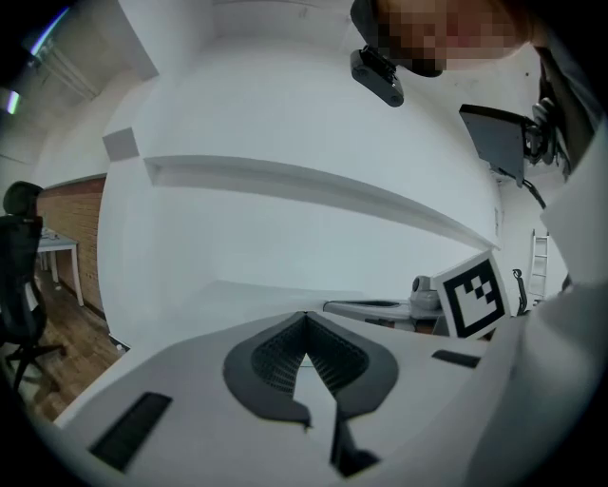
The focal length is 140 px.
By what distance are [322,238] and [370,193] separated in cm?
50.9

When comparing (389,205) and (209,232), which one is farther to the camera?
(389,205)

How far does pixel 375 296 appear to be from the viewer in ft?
3.61

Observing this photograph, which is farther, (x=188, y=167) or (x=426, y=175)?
(x=426, y=175)

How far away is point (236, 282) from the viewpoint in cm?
90.7

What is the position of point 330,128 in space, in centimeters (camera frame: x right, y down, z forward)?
(17.3, -78.0, 80.8)

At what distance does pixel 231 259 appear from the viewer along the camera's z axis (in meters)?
0.90

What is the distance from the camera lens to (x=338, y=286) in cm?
104.1

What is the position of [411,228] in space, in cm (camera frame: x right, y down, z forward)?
(99.7, -14.3, 114.7)

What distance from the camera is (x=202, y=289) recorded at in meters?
0.85

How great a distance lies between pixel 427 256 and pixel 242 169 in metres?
1.83

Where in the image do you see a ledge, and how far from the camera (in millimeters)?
[284,181], 938 millimeters

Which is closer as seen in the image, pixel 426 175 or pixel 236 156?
pixel 236 156

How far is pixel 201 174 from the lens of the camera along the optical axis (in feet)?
2.71

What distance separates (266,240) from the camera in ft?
3.07

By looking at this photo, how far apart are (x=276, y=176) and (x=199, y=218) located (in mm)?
608

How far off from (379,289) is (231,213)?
1287 millimetres

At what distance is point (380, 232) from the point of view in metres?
1.08
